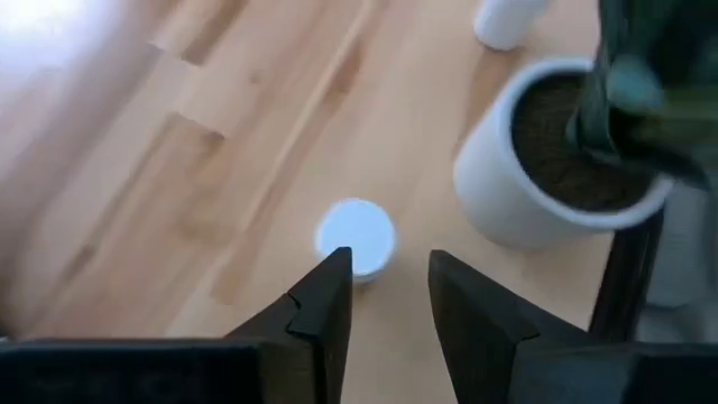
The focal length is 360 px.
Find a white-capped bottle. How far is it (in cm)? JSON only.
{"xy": [356, 237], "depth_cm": 17.1}
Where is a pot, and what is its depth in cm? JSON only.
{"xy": [550, 168], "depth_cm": 18.6}
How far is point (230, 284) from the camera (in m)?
0.23
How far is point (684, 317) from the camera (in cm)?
23.9
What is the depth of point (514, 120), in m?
0.19
